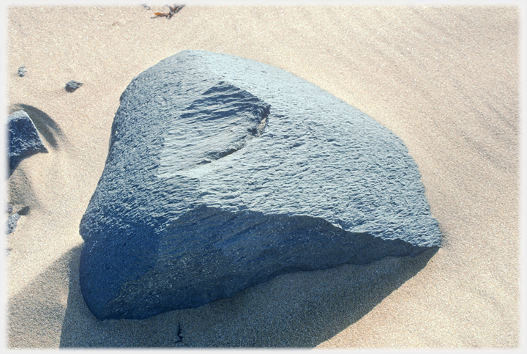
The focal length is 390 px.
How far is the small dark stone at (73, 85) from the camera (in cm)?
300.6
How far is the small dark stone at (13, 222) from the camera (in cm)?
234.4
